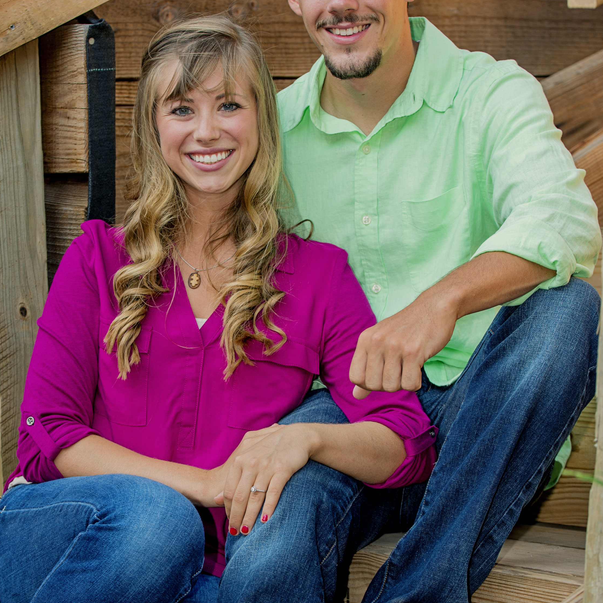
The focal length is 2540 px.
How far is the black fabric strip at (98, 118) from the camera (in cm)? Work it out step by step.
Opposite edges: (95, 15), (104, 221)
Physical span ≈ 27.9 cm
Span in pixels = √((104 - 95)² + (221 - 15)²) = 206 px
Depth = focal length × physical span / span in pixels = 2540 × 27.9 / 206 = 344.0 cm
